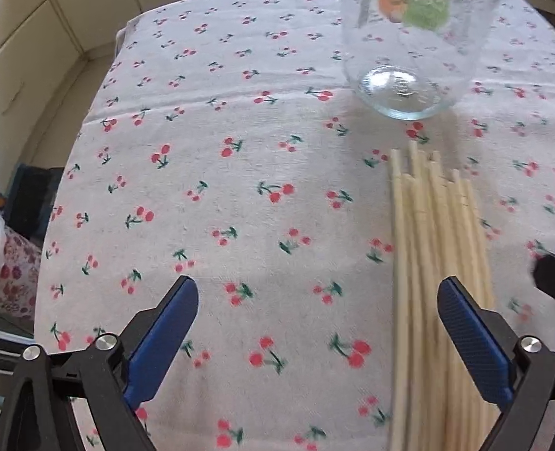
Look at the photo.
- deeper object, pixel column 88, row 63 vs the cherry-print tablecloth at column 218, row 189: pixel column 88, row 63
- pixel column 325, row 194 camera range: 0.155 m
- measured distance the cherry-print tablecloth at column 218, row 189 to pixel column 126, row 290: 0.076 m
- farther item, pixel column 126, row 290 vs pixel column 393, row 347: pixel column 126, row 290
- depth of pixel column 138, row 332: 0.082 m
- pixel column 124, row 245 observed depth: 0.157 m
